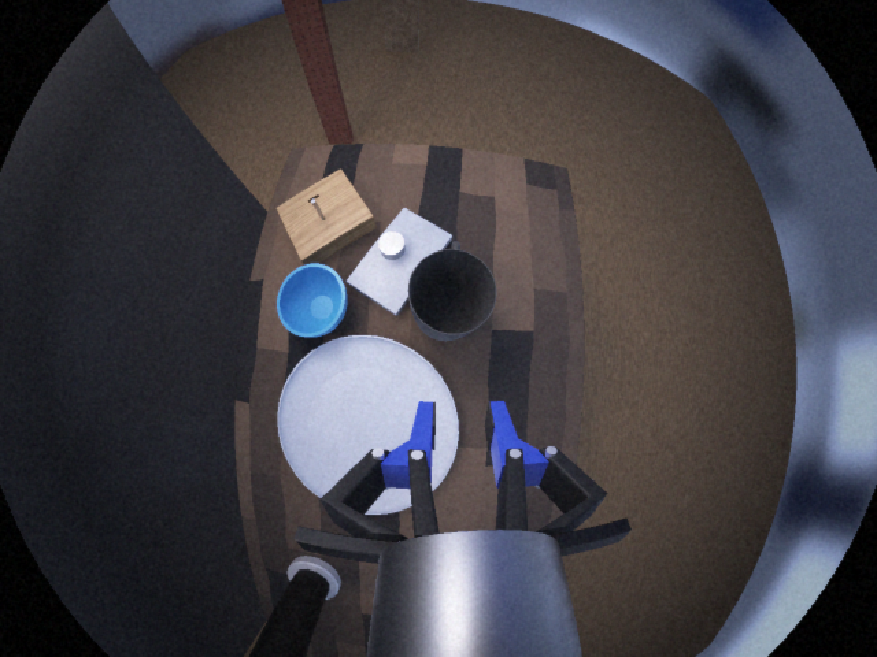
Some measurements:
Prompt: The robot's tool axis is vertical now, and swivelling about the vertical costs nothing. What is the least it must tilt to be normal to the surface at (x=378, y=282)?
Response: 0°.

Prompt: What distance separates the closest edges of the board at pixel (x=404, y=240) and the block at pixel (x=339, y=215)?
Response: 21 millimeters.

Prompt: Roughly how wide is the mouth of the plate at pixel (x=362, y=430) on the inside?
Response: 248 millimeters.

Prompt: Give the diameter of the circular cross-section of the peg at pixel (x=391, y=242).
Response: 35 millimeters.

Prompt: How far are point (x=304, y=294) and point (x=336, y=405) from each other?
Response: 164 millimeters.

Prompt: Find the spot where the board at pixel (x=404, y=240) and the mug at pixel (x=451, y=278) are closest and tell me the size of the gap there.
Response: 11 millimeters.

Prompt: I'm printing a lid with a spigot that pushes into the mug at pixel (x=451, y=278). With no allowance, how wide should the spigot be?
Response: 89 millimeters.

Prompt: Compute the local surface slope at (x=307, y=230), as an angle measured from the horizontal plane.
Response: 0°.

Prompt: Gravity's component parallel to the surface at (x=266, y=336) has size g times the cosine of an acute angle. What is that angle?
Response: 90°.

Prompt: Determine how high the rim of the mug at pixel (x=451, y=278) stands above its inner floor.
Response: 109 millimeters.

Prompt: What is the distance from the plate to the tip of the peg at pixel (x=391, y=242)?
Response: 20 millimeters.

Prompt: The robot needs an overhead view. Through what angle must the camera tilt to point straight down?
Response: 9°.

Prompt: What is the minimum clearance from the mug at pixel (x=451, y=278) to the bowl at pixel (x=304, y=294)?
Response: 84 millimeters.

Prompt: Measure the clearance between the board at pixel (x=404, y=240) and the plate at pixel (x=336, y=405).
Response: 34 millimeters.

